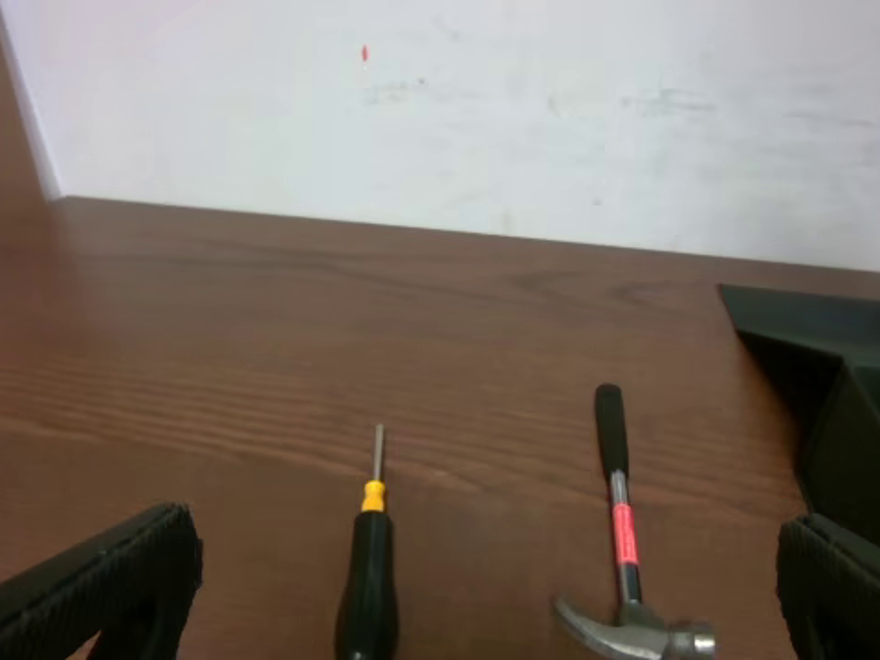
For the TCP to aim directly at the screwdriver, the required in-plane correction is 5.0 cm to the left and 13.9 cm down.
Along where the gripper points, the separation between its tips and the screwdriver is 9.5 cm.
